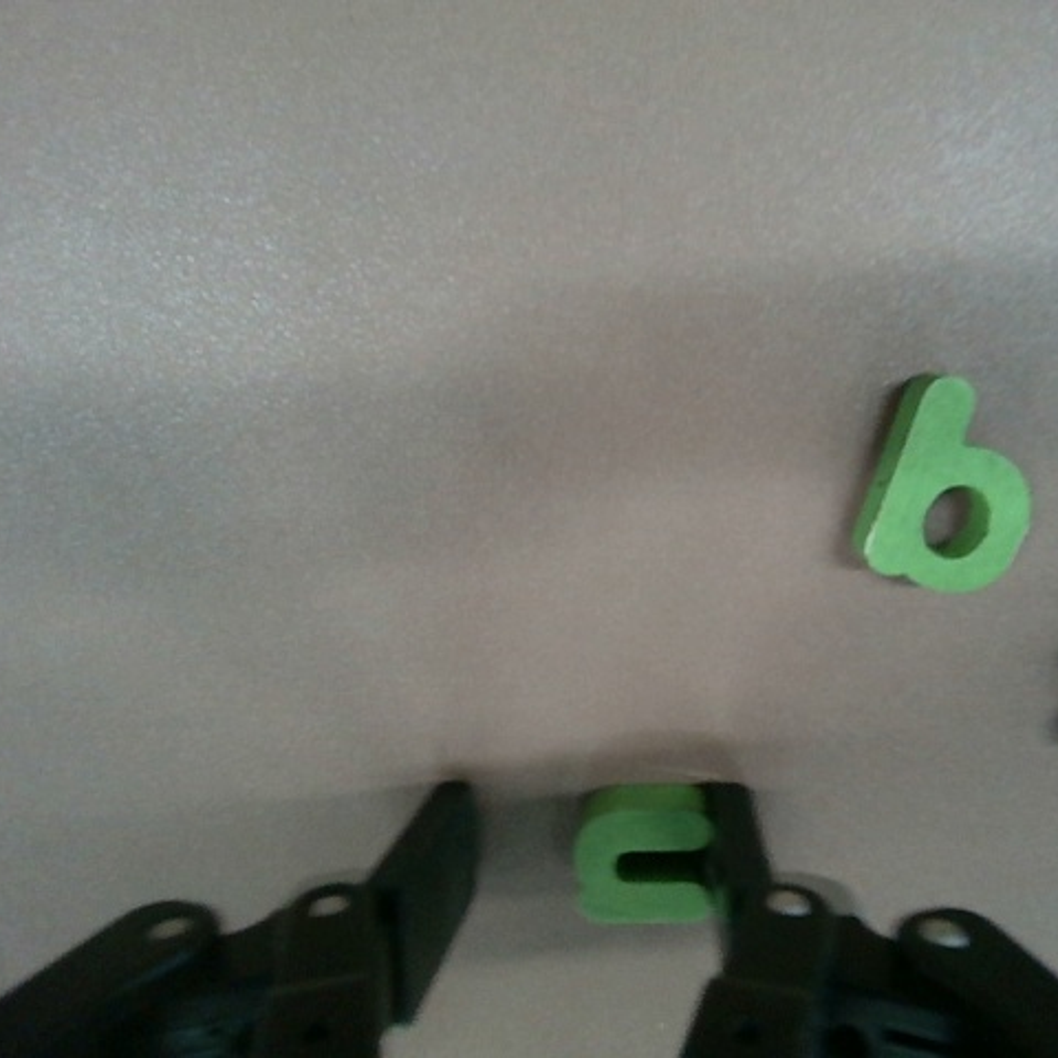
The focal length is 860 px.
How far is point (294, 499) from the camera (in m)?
0.140
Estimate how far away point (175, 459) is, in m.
0.138
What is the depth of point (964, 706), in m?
0.150
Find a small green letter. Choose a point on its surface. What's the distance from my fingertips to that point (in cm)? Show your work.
Where the fingertips would meet: pixel (588, 861), depth ≈ 16.4 cm
Small green letter: pixel (931, 457), depth ≈ 13.1 cm
Forward = object depth − fingertip depth = 13.1 − 16.4 = -3.3 cm
Right of the fingertips ≈ 5.5 cm
Down from the fingertips ≈ -7.5 cm
Distance = √(forward² + right² + down²) = √((-3.3)² + 5.5² + (-7.5)²) = 9.9 cm
